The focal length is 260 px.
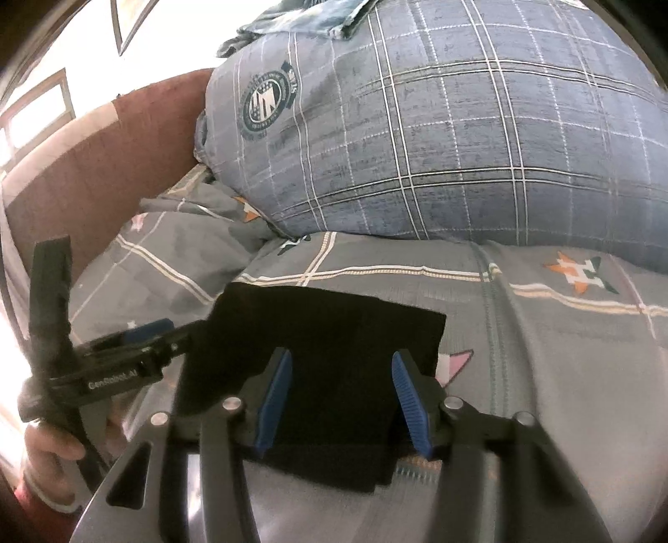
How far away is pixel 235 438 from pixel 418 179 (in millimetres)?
348

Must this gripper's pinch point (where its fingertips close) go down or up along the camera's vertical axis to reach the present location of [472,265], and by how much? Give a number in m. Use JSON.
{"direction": "up", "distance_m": 0.063}

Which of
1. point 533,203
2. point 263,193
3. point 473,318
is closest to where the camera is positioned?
point 473,318

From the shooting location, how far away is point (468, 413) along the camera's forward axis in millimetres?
69

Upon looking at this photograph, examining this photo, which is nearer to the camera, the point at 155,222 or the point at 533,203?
the point at 533,203

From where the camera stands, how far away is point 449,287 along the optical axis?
0.255 m

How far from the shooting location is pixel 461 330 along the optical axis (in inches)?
8.21

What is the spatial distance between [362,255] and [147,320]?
0.336 metres

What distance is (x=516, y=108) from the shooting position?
0.678ft

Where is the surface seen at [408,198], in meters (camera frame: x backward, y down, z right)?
(-0.339, -0.126, 0.097)

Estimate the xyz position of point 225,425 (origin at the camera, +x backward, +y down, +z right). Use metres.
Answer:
(-0.065, 0.042, -0.035)

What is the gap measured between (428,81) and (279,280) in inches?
14.14

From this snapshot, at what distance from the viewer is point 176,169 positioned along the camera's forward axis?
1.782 feet

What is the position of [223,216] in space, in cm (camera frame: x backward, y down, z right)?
(-43.5, -13.2, -21.8)

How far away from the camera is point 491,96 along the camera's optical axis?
21.6cm

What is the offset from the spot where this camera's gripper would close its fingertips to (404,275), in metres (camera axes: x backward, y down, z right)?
(-0.165, -0.050, 0.075)

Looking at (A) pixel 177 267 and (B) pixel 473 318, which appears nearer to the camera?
(B) pixel 473 318

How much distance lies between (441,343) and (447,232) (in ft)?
0.660

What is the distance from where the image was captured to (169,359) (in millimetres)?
135

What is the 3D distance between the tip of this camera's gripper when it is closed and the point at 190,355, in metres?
0.162

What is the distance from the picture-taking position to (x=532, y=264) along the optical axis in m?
0.249

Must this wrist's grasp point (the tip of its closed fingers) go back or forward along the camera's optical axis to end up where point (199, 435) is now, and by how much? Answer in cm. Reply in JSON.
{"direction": "back", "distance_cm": 6.5}

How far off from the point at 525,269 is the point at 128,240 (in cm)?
66.6

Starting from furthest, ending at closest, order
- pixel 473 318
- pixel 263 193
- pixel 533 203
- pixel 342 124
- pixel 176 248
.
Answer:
1. pixel 263 193
2. pixel 176 248
3. pixel 342 124
4. pixel 533 203
5. pixel 473 318

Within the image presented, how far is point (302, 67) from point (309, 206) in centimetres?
25.6

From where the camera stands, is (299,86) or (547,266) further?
(299,86)

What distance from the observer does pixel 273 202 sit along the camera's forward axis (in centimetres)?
44.9
